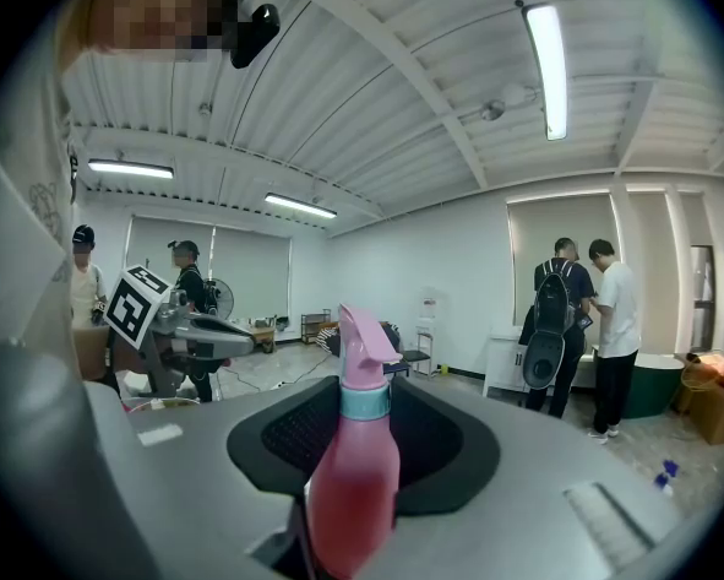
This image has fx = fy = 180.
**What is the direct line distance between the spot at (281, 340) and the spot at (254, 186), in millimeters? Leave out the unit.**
3176

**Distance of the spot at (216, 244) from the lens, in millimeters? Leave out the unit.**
3165

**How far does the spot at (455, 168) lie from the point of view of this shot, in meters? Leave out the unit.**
1.959

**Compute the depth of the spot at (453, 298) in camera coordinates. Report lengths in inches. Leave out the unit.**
98.8

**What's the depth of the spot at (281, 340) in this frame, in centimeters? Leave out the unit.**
402.6

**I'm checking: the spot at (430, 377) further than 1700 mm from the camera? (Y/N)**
Y

